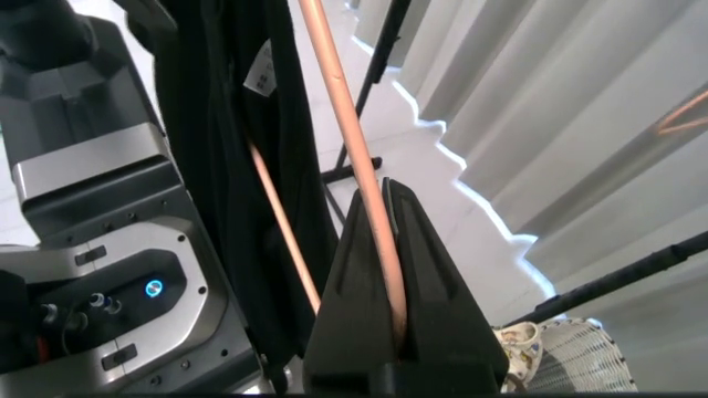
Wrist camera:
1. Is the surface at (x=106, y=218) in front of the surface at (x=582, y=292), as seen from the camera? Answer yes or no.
yes
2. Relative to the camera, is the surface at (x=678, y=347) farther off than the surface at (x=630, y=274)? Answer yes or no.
yes
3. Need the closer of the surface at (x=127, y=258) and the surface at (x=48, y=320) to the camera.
the surface at (x=48, y=320)
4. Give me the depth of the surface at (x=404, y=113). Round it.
161 cm
